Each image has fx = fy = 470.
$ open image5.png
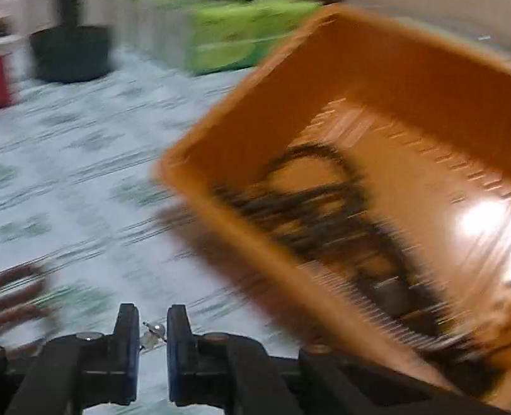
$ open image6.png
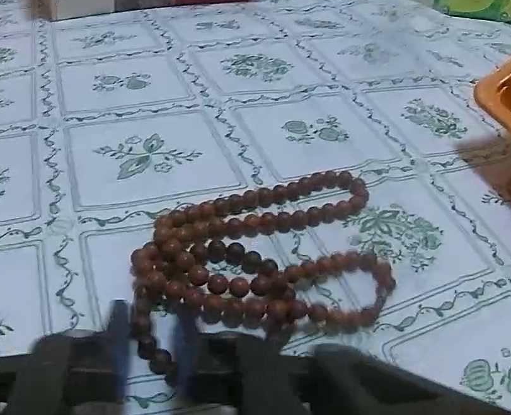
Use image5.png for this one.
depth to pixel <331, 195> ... 12.8 inches.
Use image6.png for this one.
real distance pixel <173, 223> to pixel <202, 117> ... 3.8 inches.
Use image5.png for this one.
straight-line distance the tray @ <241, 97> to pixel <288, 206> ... 3.3 inches.
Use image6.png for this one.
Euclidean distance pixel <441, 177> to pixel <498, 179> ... 1.8 inches.
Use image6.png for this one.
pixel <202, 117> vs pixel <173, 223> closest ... Pixel <173, 223>.
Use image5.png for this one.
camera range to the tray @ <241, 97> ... 12.9 inches.
